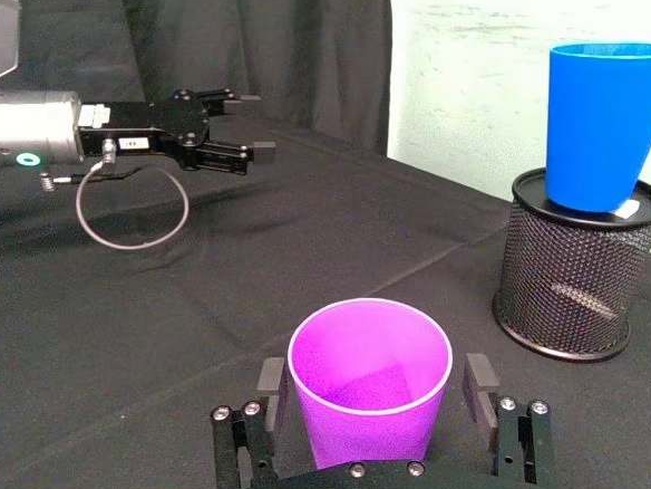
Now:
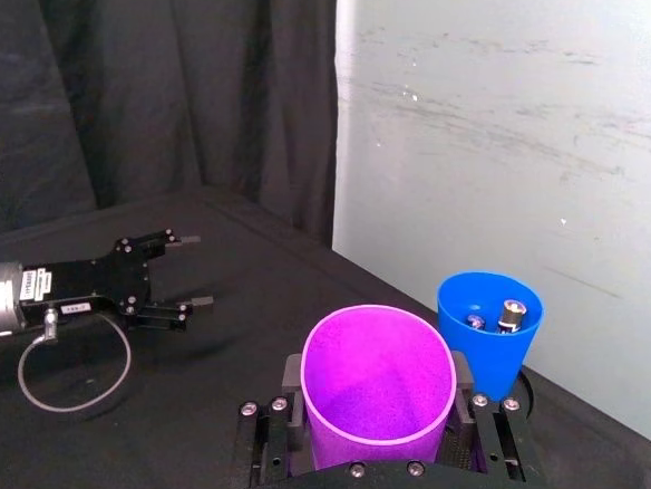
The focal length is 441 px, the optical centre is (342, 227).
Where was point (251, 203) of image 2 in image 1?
[304, 128]
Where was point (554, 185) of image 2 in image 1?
hidden
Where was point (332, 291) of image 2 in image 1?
[395, 187]
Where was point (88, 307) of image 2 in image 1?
[146, 144]
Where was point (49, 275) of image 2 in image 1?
[108, 110]
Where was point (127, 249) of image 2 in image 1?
[186, 98]
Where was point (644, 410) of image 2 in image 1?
out of view
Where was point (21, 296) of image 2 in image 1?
[80, 123]
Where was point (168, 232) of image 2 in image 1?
[227, 91]
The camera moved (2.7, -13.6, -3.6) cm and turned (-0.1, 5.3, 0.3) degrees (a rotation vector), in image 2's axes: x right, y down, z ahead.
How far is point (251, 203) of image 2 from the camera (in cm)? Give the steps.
Match in image 1: (304, 128)
Lens distortion: small
With the camera's turn undone = (304, 128) rotated by (0.1, -5.3, -0.3) degrees = (262, 126)
Parallax in y = 126 − 203 = -77 px
Pixels from centre = 126 − 227 = -101 px
Depth = (focal length × move down − pixels from centre × move ahead) / parallax = (441 × (-13.6) − (-101) × (-3.6)) / (-77) = (-5997.6 − 363.6) / (-77) = -6361.2 / (-77) = 82.6 cm
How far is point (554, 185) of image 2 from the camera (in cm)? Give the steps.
Match in image 1: hidden, so can't triangulate
Depth by eye ≈ 68.3 cm
